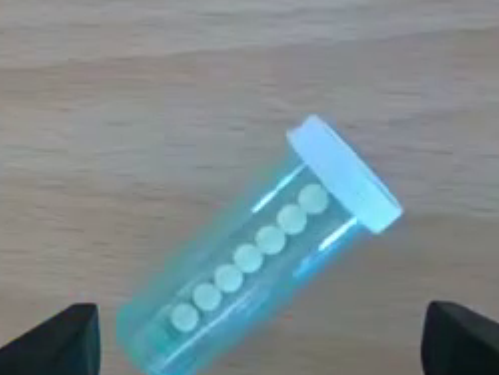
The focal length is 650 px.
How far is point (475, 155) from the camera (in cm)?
13.6
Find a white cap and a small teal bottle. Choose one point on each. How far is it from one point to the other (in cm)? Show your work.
White cap: pixel (349, 179), depth: about 14.1 cm
Small teal bottle: pixel (319, 205), depth: about 14.2 cm
Difference across the image: about 0.8 cm
Depth difference = 14.2 - 14.1 = 0.1 cm
Total distance = sqrt(difference across the image^2 + depth difference^2) = sqrt(0.8^2 + 0.1^2) = 0.8 cm
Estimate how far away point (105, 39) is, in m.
0.15
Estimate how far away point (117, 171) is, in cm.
15.6
